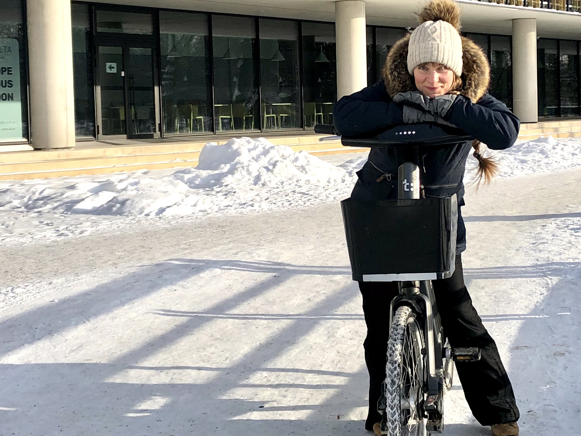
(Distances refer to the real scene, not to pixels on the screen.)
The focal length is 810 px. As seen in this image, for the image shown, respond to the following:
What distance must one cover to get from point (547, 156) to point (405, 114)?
50.5 ft

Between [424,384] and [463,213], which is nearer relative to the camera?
[424,384]

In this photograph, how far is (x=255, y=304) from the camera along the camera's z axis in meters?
6.12

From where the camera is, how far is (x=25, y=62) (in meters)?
20.8

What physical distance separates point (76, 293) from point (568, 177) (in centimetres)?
996

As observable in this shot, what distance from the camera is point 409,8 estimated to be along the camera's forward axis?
24.2 m

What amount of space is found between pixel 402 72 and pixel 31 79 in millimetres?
15963

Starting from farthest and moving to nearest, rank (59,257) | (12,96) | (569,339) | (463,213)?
1. (12,96)
2. (463,213)
3. (59,257)
4. (569,339)

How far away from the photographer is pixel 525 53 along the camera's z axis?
89.1 feet

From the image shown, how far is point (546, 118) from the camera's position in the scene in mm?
32599

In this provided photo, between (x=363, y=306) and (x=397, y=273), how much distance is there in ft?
3.04

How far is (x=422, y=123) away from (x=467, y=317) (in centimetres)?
95

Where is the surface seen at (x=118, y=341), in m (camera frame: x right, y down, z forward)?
(-1.09, 0.78, 5.38)

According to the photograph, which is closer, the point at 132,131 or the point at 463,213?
the point at 463,213

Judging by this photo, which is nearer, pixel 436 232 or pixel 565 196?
pixel 436 232

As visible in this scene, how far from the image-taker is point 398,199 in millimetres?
2946

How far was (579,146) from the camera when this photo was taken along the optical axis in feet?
65.9

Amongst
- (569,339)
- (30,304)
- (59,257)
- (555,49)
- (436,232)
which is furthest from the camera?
(555,49)

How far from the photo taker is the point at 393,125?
3.09 m

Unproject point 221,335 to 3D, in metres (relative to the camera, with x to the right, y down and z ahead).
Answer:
(-0.44, 0.76, 5.41)

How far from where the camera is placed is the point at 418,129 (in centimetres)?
304

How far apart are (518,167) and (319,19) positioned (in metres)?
12.6

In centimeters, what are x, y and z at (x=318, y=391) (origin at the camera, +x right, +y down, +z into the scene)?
(15, 91, 435)
